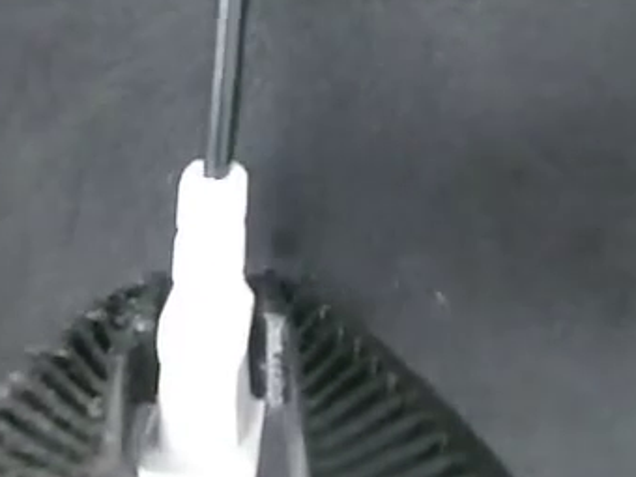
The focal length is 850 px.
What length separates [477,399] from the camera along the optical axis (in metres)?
0.152

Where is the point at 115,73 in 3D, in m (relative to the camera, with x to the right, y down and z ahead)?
(-0.029, -0.024, 0.119)

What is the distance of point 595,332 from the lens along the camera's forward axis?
14.5 cm

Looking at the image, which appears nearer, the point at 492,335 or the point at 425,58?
the point at 425,58

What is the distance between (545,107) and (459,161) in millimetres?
14

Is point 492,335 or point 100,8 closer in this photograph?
point 100,8

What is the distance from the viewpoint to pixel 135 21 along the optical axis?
0.115m

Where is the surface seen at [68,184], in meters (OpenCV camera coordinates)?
(-0.038, -0.008, 0.129)

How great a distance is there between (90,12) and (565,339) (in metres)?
0.092

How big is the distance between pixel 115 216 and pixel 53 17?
1.28 inches

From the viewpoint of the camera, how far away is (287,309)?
11.9cm

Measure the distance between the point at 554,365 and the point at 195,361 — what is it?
0.217 ft

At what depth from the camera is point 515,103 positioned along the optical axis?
4.84 inches

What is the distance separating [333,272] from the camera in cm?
13.8

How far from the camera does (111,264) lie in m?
0.137

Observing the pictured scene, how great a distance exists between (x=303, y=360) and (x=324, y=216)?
0.101 ft

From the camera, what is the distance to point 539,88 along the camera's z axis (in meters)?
0.122

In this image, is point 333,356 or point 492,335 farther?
point 492,335

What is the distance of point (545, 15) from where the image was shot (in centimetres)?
11.6

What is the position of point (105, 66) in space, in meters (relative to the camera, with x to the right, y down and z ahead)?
(-0.030, -0.025, 0.119)

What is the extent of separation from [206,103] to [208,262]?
0.080ft
